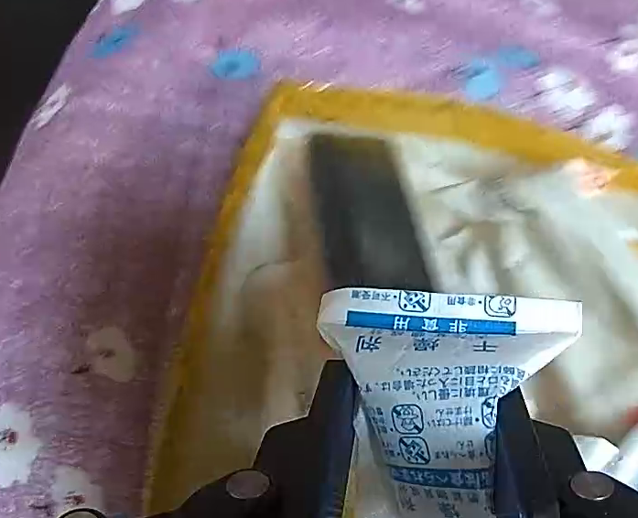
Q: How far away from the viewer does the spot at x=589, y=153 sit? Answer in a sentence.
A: The spot at x=589, y=153 lies at roughly 0.189 meters from the camera.
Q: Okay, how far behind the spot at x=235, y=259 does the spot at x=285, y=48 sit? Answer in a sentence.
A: Seen from the camera, the spot at x=285, y=48 lies further off than the spot at x=235, y=259 by about 0.049 meters.
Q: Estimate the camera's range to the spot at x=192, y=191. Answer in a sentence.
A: The photo places the spot at x=192, y=191 at a depth of 0.200 meters.
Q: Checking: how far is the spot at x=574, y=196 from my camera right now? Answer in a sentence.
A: The estimated depth of the spot at x=574, y=196 from the camera is 0.151 meters.
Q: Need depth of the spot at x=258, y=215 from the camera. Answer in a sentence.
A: The depth of the spot at x=258, y=215 is 0.184 meters.
